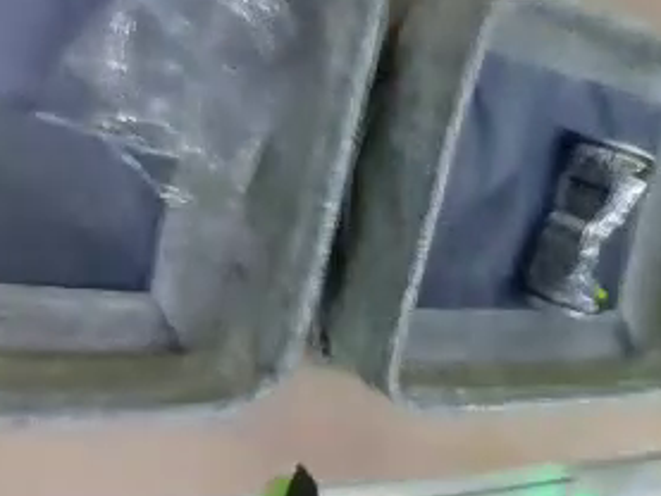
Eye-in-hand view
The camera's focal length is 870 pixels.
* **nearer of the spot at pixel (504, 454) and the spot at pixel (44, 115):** The spot at pixel (44, 115).
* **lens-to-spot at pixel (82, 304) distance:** 39.7cm.
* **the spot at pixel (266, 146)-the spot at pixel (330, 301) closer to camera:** The spot at pixel (266, 146).
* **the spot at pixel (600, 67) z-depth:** 52.1cm.
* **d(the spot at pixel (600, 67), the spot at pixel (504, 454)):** 27.4cm.
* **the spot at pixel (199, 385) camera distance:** 38.0cm.
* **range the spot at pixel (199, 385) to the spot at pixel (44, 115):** 13.7cm.
